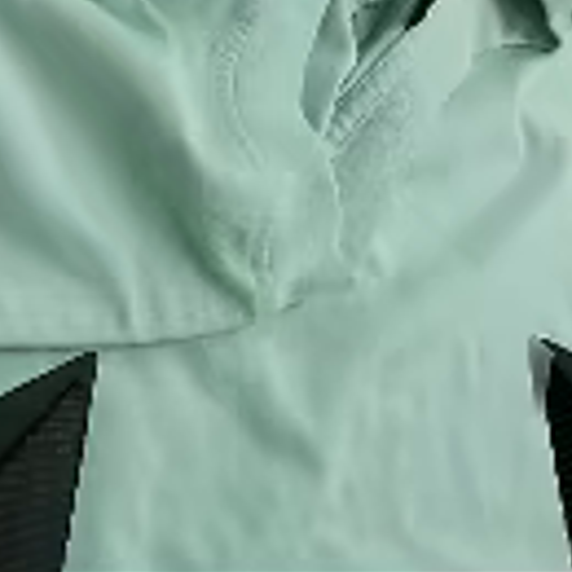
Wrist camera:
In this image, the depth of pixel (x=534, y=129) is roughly 37 cm.
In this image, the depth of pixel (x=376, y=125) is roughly 31 cm.
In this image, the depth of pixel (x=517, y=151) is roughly 36 cm.
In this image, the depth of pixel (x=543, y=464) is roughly 38 cm.
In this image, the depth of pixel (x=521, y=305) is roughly 37 cm.
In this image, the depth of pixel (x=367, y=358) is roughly 32 cm.
